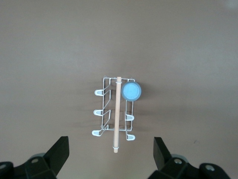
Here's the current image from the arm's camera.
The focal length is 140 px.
Q1. Is the cup at column 131, row 91 within a radius of 13 cm around the gripper fingertips?
A1. No

Q2. From the fingertips, how far forward (along the gripper axis) is the holder at column 117, row 111 (centimeters)? A rough figure will do. Answer in a sentence.
A2. The remaining forward travel before the fingers are even with the holder at column 117, row 111 is 30 cm.

Q3. aligned with the holder at column 117, row 111 within 1 cm?
A3. No

